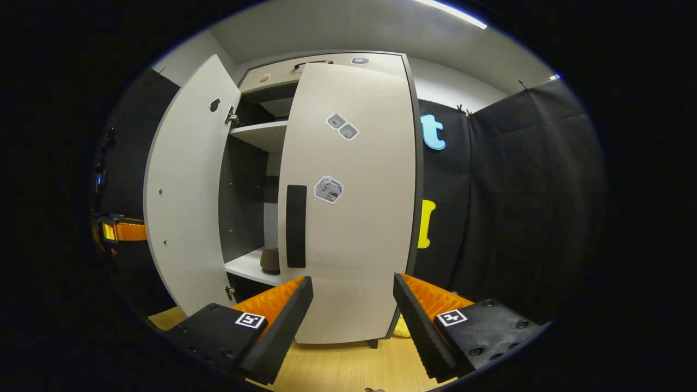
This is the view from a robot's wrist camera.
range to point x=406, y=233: 328 mm.
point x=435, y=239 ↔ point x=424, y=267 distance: 221 mm.
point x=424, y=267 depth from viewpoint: 967 mm.
